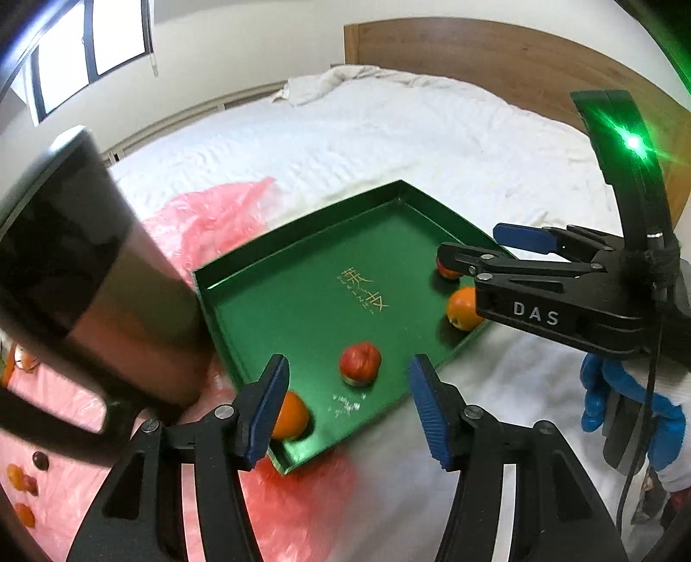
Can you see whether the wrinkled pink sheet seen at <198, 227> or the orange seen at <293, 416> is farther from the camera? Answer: The wrinkled pink sheet.
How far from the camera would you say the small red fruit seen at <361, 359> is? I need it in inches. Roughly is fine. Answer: 7in.
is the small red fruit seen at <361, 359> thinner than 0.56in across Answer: No.
